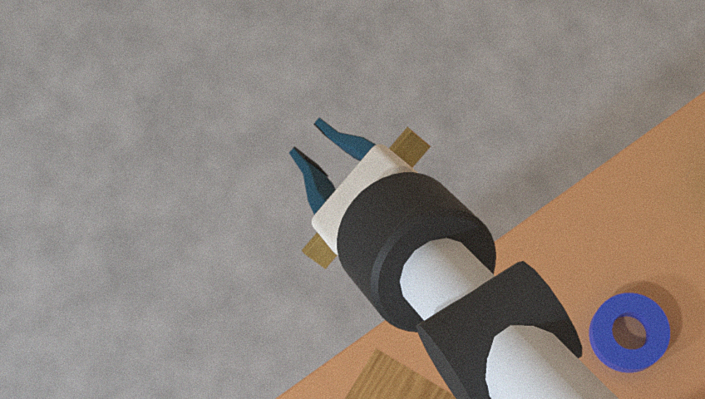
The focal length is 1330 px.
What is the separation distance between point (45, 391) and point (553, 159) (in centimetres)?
85.1

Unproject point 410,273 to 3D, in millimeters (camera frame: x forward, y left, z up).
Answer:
(676, -29, -37)

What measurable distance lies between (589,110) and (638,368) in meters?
1.039

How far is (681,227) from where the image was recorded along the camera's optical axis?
1153 millimetres

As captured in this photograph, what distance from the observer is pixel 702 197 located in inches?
45.69

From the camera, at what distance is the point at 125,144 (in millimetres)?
2092

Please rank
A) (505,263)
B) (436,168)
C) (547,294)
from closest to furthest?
(547,294) → (505,263) → (436,168)

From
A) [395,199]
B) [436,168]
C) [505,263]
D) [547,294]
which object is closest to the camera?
[547,294]

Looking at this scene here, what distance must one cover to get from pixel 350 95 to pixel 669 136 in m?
0.979

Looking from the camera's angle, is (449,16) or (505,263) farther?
(449,16)

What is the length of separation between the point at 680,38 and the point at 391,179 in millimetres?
1516

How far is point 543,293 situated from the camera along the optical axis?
61.3cm

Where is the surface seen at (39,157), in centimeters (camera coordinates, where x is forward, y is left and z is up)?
(208.9, 49.2, 6.6)

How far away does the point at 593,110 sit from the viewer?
2091 mm

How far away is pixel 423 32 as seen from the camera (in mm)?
2135

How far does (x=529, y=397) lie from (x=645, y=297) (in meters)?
0.567

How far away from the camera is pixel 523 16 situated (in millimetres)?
2139

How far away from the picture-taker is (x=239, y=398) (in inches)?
77.76

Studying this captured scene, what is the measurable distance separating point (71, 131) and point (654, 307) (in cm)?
122.4

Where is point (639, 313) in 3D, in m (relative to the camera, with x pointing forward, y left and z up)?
(1.113, -0.241, -0.096)

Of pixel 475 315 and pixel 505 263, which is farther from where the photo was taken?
pixel 505 263

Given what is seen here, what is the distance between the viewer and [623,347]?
1.106m

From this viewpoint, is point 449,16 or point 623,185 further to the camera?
point 449,16
